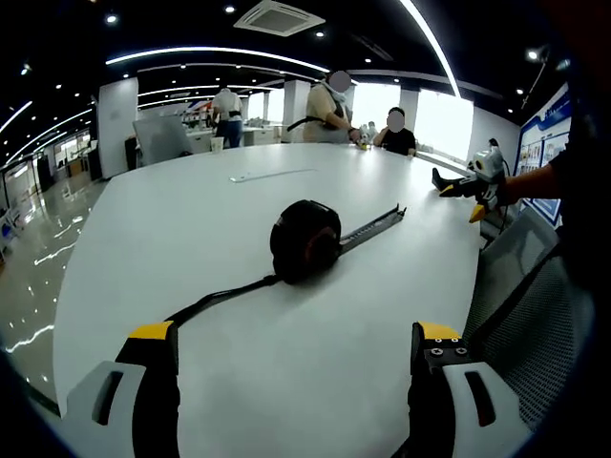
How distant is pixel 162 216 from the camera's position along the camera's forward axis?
383 mm

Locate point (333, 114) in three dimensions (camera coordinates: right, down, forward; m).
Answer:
(0.286, -0.960, 1.445)

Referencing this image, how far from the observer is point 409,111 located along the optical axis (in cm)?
375.5

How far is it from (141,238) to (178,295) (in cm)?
19.7

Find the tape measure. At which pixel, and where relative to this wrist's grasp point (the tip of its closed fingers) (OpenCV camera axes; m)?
[305, 239], offset (0.003, -0.049, 0.088)

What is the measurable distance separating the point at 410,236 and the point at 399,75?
5.476 metres

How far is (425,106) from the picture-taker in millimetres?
3396

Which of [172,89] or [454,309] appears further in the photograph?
[172,89]

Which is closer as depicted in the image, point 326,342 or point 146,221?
point 326,342

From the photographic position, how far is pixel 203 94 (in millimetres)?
5001

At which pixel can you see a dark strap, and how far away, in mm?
(220,297), 216 mm

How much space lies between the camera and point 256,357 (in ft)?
0.532

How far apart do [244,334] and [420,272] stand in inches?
10.19

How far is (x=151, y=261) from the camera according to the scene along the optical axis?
259 mm

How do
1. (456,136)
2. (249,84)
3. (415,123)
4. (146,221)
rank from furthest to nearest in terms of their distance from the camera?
(249,84)
(415,123)
(456,136)
(146,221)

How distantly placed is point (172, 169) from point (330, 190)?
0.718 meters

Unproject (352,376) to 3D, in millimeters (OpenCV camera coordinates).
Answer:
(50, 136, 146)

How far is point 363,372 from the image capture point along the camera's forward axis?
14.8 cm

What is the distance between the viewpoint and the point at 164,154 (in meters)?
1.077
